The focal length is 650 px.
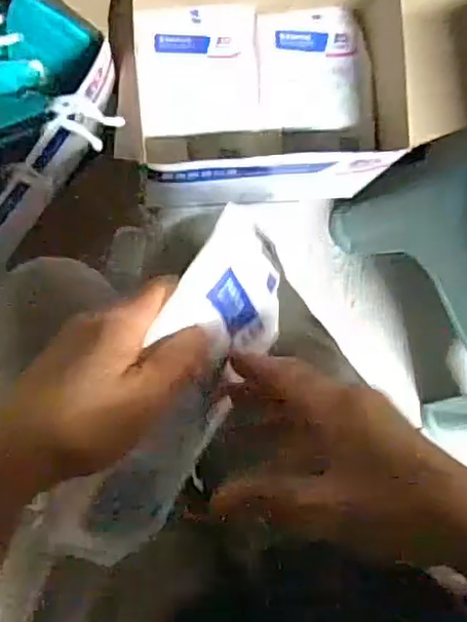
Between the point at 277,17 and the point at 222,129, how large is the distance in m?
0.14

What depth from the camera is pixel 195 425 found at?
1.355 ft

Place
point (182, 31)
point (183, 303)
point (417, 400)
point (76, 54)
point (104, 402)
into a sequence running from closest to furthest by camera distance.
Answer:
point (104, 402)
point (183, 303)
point (76, 54)
point (182, 31)
point (417, 400)

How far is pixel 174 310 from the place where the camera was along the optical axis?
0.33 meters

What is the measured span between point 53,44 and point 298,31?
27.0cm

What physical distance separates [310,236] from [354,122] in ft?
0.78

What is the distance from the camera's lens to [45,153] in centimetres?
61.0

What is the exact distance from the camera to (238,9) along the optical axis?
2.401 feet

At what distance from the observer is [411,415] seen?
3.253 ft

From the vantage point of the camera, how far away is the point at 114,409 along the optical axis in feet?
0.94

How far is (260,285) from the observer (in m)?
0.38

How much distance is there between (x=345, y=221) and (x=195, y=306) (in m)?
0.67

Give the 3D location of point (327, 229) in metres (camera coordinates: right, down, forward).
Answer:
(0.138, -0.119, 0.974)

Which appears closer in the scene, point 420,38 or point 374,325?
point 420,38

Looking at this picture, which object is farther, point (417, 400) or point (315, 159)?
point (417, 400)

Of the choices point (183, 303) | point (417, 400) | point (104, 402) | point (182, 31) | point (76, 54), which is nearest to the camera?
point (104, 402)

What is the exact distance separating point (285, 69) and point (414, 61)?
143 mm

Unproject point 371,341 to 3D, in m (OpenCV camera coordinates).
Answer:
(0.204, 0.046, 0.988)

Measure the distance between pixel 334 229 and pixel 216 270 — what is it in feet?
2.19

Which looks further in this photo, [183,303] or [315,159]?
[315,159]

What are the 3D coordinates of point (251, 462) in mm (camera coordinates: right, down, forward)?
(11, 93, 399)

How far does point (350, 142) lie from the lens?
724 mm

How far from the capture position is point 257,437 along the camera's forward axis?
40.2cm
